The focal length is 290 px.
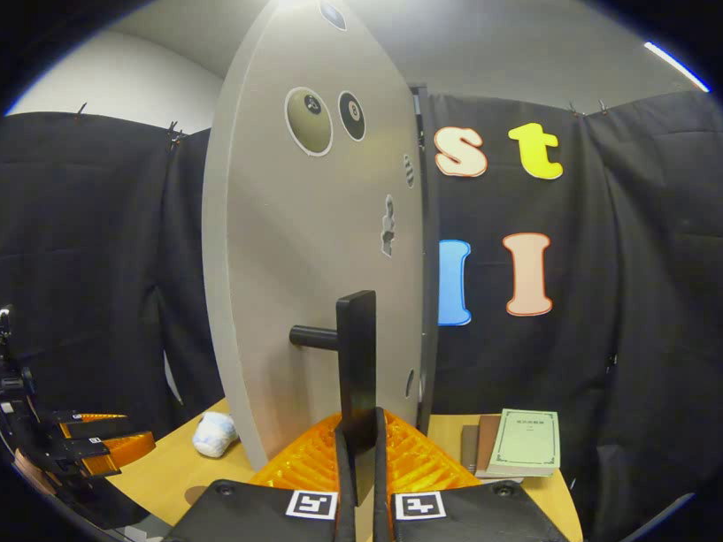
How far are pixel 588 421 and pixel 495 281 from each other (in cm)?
68.6

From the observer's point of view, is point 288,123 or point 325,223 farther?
point 325,223

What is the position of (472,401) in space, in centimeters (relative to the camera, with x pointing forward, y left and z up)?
(80.8, -37.8, -49.6)

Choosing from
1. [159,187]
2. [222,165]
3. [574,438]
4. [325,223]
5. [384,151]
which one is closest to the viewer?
[222,165]

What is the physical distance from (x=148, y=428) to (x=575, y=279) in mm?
1837

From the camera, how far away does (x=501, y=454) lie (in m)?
0.440

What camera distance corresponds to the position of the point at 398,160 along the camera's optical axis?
279mm

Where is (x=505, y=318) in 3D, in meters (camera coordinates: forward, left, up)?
(0.803, -0.459, -0.164)

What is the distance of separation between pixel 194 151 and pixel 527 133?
49.80 inches

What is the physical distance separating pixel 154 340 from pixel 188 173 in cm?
71.7

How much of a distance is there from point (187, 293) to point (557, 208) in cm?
131.7

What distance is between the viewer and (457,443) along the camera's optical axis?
0.607m

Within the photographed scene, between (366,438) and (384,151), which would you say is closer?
(366,438)

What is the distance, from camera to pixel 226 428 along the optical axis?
1.748ft

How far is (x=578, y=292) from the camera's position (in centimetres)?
73.5

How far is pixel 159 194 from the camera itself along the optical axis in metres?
0.845

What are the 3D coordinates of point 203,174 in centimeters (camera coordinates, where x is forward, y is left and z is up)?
(86.6, 57.5, 41.4)

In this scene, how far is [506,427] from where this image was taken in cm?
53.6

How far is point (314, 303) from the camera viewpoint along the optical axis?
0.470 ft

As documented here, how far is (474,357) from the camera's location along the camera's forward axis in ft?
2.669

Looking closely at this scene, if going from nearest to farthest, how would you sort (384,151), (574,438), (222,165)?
(222,165) → (384,151) → (574,438)

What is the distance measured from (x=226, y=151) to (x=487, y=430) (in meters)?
0.813
